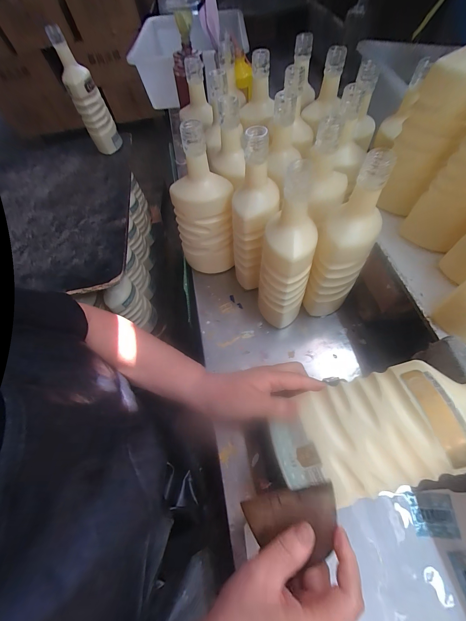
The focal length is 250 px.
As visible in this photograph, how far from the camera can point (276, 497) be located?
0.255 metres

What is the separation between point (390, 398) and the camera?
0.801 ft

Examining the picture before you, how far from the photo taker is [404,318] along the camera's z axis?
1.332 ft

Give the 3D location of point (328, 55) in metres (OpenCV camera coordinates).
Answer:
(0.153, -0.409, 0.408)

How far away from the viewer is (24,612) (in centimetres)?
14.8

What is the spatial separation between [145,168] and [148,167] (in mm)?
16

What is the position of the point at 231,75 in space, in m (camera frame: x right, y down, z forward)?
(-0.004, -0.430, 0.465)

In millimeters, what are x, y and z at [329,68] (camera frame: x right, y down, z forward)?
(160, -402, 422)

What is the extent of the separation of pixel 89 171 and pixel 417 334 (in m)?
0.833

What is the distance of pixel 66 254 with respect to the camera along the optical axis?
21.67 inches

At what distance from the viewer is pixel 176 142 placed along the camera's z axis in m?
0.735

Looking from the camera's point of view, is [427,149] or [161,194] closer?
[427,149]

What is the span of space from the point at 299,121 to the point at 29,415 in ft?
1.787

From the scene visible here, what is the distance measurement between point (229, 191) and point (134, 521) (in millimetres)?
404

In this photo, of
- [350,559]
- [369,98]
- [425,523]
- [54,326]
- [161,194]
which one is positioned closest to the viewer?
[350,559]

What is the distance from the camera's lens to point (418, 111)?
30.9 centimetres

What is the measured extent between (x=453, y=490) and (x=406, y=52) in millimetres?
842

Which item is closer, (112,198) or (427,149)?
(427,149)

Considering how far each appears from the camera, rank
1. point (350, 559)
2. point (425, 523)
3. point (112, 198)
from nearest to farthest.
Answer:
point (350, 559)
point (425, 523)
point (112, 198)

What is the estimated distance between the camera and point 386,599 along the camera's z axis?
0.915 ft

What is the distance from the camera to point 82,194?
0.643m

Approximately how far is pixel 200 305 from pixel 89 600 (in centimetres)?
37.5
